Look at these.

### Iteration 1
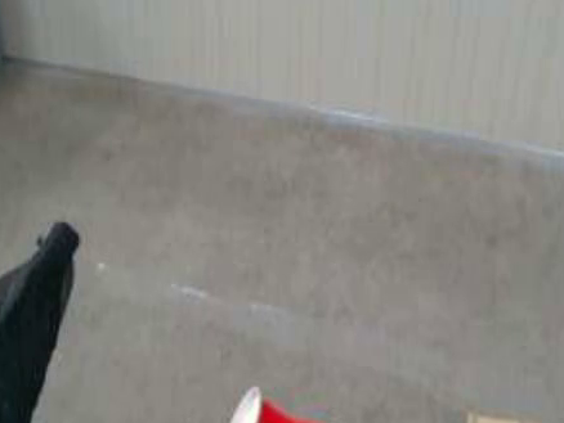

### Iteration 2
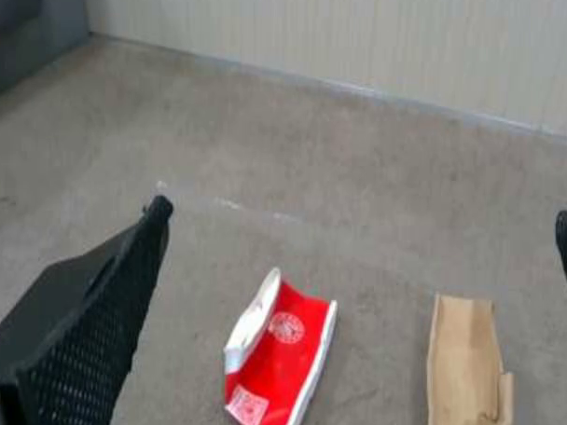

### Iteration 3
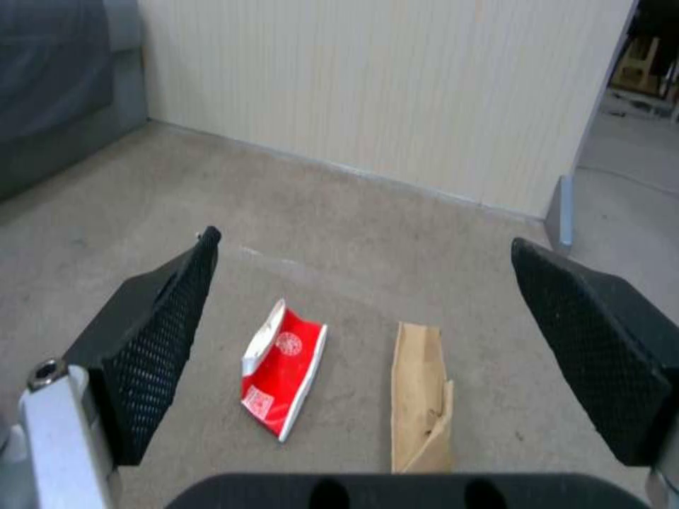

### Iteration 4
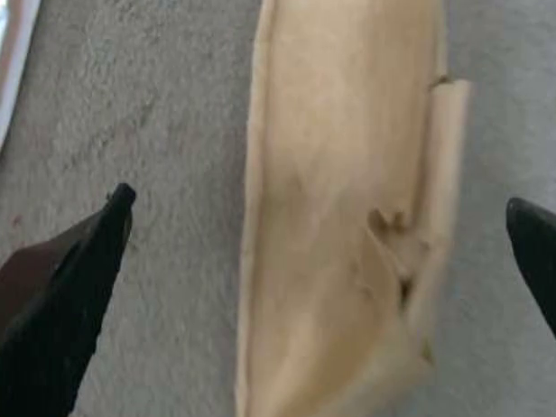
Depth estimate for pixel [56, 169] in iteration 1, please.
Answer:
The z-distance from the camera to pixel [56, 169] in iteration 1 is 35.9 inches.
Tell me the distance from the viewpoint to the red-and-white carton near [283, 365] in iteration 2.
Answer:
The estimated depth of the red-and-white carton near [283, 365] in iteration 2 from the camera is 18.8 inches.
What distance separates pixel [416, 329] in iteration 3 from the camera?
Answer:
Looking through the camera, pixel [416, 329] in iteration 3 is about 21.4 inches away.
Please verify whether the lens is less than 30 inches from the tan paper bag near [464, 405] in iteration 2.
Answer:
Yes
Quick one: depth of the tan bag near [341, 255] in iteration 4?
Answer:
The estimated depth of the tan bag near [341, 255] in iteration 4 from the camera is 6.2 inches.
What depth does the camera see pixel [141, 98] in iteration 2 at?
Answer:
Along the camera's viewing axis, pixel [141, 98] in iteration 2 is 37.2 inches out.
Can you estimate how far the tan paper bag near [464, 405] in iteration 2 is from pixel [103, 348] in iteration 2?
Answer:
The actual distance between pixel [103, 348] in iteration 2 and the tan paper bag near [464, 405] in iteration 2 is close to 15.9 inches.
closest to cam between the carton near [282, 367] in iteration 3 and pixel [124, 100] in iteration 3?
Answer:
The nearer to the camera, of the carton near [282, 367] in iteration 3 and pixel [124, 100] in iteration 3, is the carton near [282, 367] in iteration 3.
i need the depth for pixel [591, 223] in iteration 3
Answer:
Pixel [591, 223] in iteration 3 is at a depth of 41.0 inches.
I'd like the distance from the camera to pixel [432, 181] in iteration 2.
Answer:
Relative to the camera, pixel [432, 181] in iteration 2 sits at a depth of 30.6 inches.
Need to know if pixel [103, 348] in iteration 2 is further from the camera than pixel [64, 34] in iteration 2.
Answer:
No
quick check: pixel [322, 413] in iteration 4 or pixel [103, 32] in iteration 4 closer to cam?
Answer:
Checking pixel [322, 413] in iteration 4 against pixel [103, 32] in iteration 4, the one with less depth is pixel [322, 413] in iteration 4.
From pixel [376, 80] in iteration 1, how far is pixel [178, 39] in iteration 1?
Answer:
The distance separating pixel [376, 80] in iteration 1 and pixel [178, 39] in iteration 1 is roughly 13.1 inches.
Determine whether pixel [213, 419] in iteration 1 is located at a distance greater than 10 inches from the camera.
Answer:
Yes
